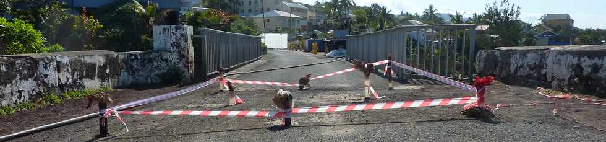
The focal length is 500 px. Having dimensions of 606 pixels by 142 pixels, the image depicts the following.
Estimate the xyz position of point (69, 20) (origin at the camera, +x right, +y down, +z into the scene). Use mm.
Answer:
(-9501, -2039, 20250)

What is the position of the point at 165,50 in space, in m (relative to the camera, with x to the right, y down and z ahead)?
(-3.59, -0.53, 12.99)

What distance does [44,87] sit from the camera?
870cm

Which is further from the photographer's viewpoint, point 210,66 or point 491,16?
point 491,16

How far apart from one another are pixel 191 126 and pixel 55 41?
15744 mm

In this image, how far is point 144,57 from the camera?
41.0ft

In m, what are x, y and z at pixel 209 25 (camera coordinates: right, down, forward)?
(-3.86, -1.89, 20.52)

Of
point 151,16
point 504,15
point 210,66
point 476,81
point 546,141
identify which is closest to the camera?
point 546,141

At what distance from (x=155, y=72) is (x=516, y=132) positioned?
9.60m

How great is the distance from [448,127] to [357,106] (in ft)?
5.45

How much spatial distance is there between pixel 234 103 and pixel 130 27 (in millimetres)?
10491

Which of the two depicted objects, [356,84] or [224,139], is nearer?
[224,139]

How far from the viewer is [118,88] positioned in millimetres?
11594

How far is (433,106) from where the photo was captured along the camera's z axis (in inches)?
292

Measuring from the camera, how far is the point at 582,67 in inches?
346

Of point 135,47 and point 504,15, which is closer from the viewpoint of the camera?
point 135,47

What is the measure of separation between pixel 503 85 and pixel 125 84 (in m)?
8.80

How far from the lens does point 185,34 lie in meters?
13.1

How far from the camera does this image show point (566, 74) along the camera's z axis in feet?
30.2

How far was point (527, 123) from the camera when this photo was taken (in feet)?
19.3

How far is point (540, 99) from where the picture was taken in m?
8.24

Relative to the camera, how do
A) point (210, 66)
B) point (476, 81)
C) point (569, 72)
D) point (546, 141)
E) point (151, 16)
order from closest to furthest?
point (546, 141) < point (476, 81) < point (569, 72) < point (210, 66) < point (151, 16)

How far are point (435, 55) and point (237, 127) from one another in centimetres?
1305
